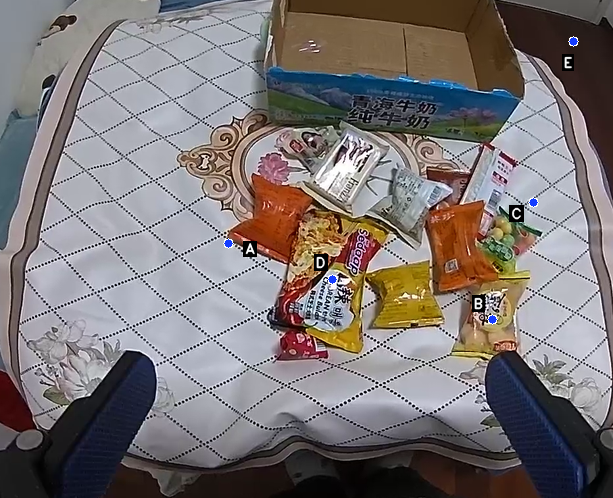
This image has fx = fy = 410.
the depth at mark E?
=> Approx. 154.0 centimetres
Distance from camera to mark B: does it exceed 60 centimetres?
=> No
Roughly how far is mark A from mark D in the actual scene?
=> Approx. 11.4 centimetres
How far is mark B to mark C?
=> Approx. 15.3 centimetres
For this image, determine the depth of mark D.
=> Approx. 40.0 centimetres
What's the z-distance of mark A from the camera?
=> Approx. 41.6 centimetres
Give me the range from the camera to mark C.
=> Approx. 41.7 centimetres
